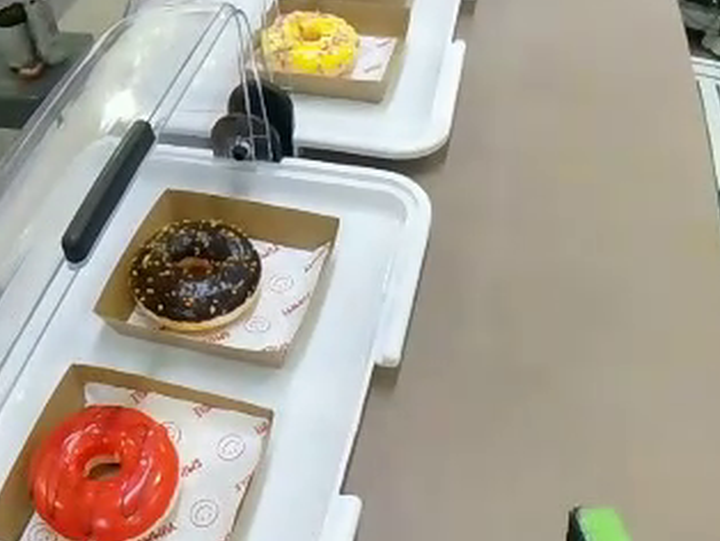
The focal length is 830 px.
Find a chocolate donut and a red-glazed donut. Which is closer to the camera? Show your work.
Chocolate donut: pixel (198, 271), depth: about 57.8 cm
Red-glazed donut: pixel (115, 510), depth: about 46.0 cm
Comparison: 46.0 < 57.8
Answer: red-glazed donut
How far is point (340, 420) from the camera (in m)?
0.522
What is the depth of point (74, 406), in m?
0.530
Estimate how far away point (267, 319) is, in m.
0.570
